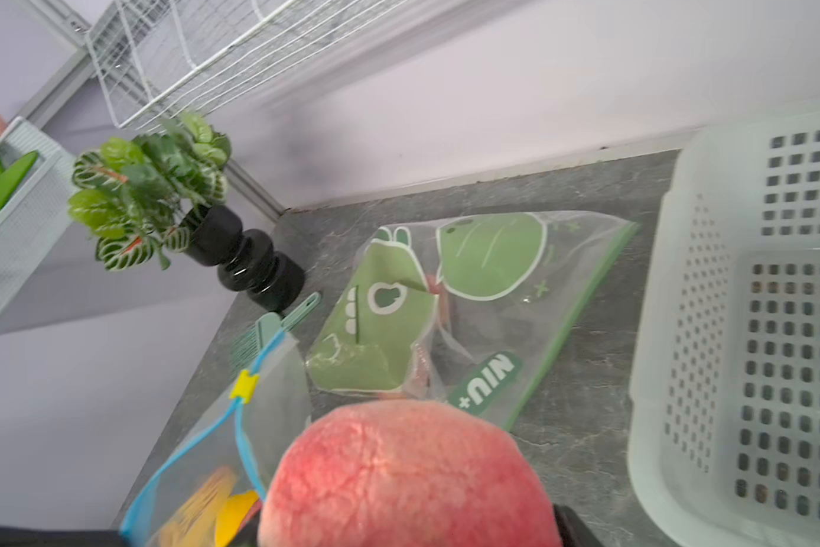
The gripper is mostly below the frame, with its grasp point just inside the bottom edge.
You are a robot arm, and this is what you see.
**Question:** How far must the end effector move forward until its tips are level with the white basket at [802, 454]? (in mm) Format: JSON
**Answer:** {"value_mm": 125}

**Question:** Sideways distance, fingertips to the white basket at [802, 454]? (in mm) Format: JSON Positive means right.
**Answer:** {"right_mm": 247}

